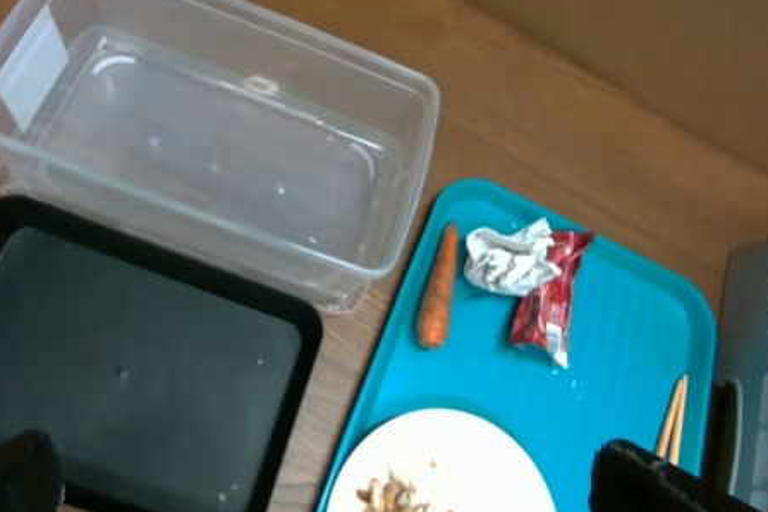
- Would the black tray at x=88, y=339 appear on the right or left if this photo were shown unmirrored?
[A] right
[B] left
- [B] left
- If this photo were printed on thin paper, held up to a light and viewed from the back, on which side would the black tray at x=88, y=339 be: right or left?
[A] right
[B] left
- [A] right
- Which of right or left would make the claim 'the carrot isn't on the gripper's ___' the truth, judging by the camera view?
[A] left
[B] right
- [A] left
